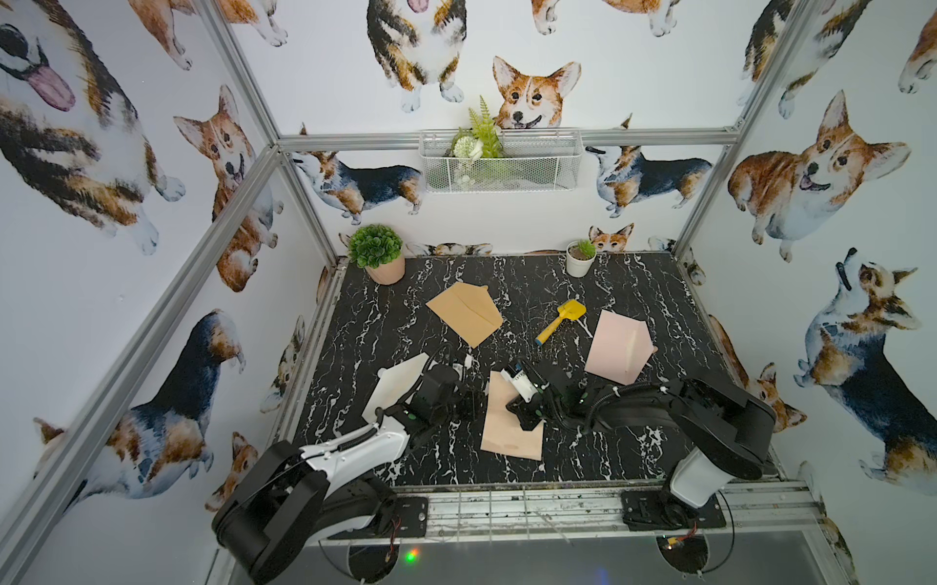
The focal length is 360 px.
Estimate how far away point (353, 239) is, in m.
1.050
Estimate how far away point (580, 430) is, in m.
0.674
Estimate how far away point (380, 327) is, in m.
1.065
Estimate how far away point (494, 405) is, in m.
0.891
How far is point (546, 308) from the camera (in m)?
1.101
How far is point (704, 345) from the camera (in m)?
1.021
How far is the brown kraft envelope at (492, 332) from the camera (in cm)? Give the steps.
Real size ≈ 10.7 cm
Edge pixels: (479, 346), (504, 319)
Size in pixels = sqrt((504 - 479)^2 + (346 - 319)^2) = 37 px
Depth = focal length * real size / size in pixels = 360 * 10.7 / 37 = 104.1 cm
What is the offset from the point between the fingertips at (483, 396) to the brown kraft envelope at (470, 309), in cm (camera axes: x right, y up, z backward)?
-4.3, 19.4, -22.1
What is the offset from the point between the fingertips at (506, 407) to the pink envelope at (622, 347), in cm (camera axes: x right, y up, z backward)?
32.6, 12.6, -12.0
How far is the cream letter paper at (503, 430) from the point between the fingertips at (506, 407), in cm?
5.3
